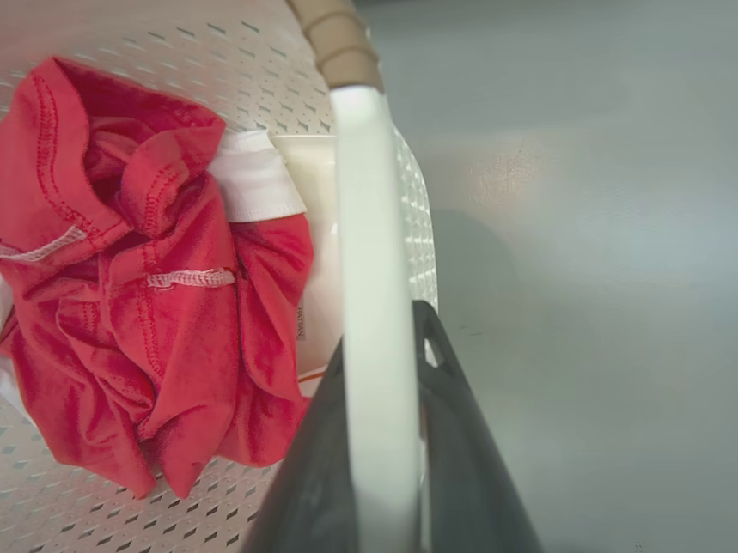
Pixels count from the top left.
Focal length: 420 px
**Tell me how far into the scene the spot at pixel [135, 464] sits, measured from the camera. In cm, please. Roughly is fine.**
Approximately 21 cm.

**What's farther from the viewpoint: the spot at pixel [138, 63] or the spot at pixel [720, 512]?**
The spot at pixel [720, 512] is further.

**How far from the camera would you say the spot at pixel [598, 428] is? In cm, please. Roughly is fine.**
Maybe 21 cm.

**Find the distance between the spot at pixel [678, 527] and the camera. In cm, please. Roughly is fine.**
It's 20 cm away.

